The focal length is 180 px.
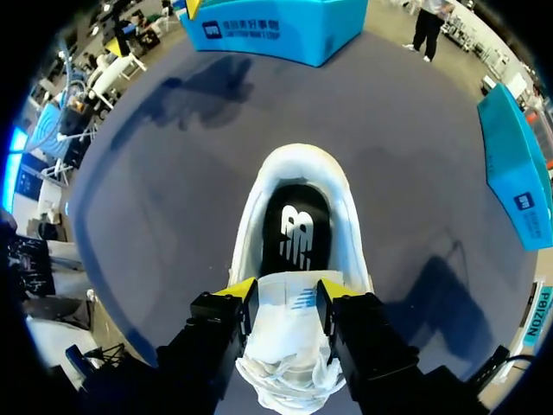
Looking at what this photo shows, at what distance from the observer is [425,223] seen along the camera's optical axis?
0.194 m

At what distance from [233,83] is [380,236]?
336 millimetres

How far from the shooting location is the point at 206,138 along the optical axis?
0.764 feet

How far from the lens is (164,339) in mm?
181

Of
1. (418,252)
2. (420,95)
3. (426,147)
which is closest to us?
(418,252)

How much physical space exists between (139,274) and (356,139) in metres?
0.379

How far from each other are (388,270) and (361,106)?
0.236m

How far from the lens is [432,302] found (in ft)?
0.569

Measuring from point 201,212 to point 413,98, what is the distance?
1.346 feet

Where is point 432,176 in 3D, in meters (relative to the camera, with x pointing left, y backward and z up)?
(-0.214, -0.205, 0.053)

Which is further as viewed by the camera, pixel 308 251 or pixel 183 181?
pixel 183 181

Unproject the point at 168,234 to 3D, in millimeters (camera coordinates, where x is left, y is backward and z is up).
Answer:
(166, -210, -30)

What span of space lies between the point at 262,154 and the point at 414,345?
349mm

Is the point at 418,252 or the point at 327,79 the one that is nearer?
the point at 418,252

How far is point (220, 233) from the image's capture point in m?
0.207

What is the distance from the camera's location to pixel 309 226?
6.17 inches

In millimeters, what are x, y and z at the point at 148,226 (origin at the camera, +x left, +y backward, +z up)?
(211, -214, -21)

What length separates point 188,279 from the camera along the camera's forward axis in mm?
198

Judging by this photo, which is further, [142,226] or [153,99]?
[153,99]

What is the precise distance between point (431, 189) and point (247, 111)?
0.294m

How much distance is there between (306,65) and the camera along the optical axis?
254mm

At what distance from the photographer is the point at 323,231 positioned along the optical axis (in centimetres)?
15.6

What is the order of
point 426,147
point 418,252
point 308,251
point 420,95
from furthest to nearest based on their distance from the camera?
point 420,95 > point 426,147 > point 418,252 > point 308,251
